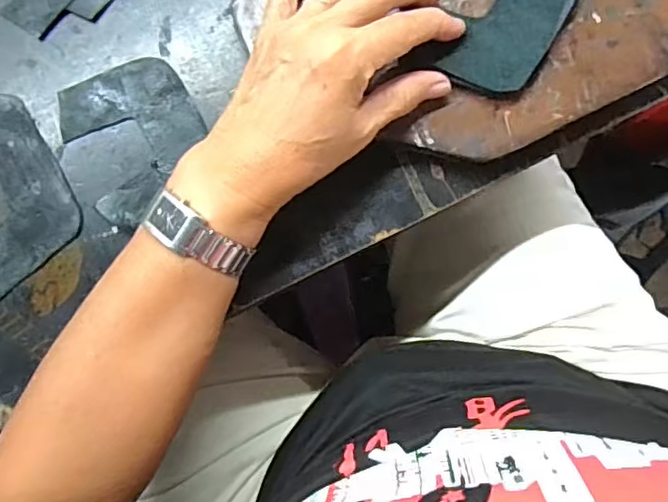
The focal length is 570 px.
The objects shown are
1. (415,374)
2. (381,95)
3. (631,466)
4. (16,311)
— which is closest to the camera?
(631,466)

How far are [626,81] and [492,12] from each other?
8.5 centimetres

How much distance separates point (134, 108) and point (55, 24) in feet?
0.239

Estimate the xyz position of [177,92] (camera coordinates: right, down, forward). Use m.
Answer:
(-0.095, -0.096, 0.331)

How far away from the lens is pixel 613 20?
32.8cm

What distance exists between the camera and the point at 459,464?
262 millimetres

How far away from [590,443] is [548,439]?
0.052ft

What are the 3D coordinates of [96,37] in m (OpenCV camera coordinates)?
(-0.146, -0.131, 0.328)

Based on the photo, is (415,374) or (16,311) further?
(415,374)

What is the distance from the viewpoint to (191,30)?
333 millimetres

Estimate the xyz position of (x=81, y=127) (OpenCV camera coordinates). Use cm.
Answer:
(-15.2, -7.5, 32.6)

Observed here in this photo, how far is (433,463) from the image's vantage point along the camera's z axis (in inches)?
10.52

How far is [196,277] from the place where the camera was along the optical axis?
28.3cm

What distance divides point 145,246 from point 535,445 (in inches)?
7.75

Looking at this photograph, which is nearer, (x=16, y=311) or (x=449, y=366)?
(x=16, y=311)

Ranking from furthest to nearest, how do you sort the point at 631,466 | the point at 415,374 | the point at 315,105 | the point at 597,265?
the point at 597,265, the point at 415,374, the point at 315,105, the point at 631,466

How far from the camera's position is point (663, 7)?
330mm

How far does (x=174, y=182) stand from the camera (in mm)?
285

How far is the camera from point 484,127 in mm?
324

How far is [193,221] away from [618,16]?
0.264 m

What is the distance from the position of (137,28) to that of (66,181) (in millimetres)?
102

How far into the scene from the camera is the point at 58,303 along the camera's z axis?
1.078 ft

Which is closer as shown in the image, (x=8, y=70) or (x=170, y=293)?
(x=170, y=293)
